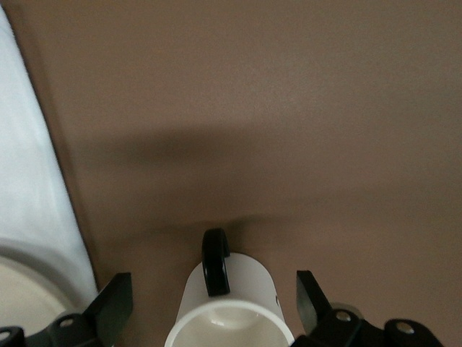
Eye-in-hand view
(1) I need the approach-axis distance from the fingertips to the mug.
A. 24 mm
B. 51 mm
Solution: A. 24 mm
(2) Follow the gripper's pointing line: does it get within 51 mm of the mug?
A. No
B. Yes
Solution: B. Yes
